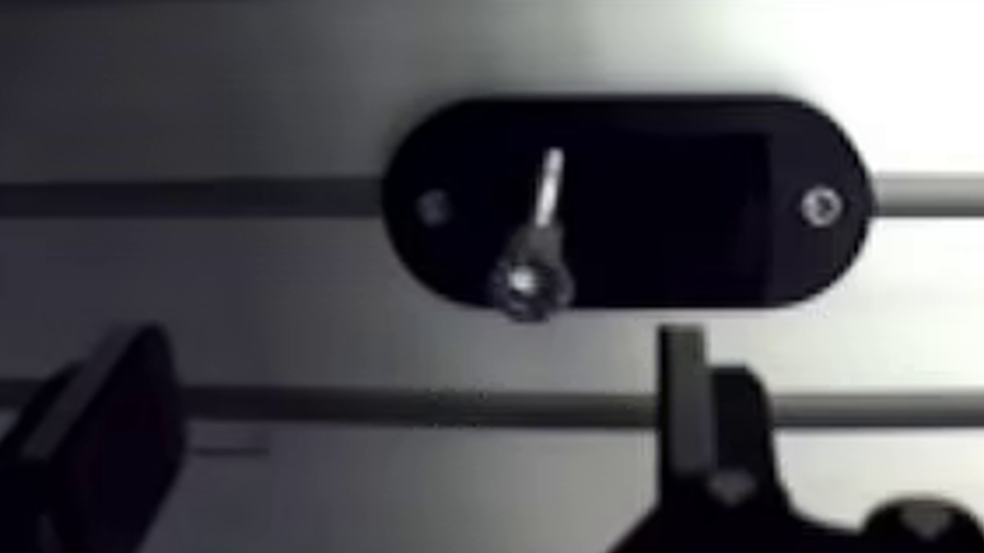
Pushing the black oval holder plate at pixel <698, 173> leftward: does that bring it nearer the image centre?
Yes

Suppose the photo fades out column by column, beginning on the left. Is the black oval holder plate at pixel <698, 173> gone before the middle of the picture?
No

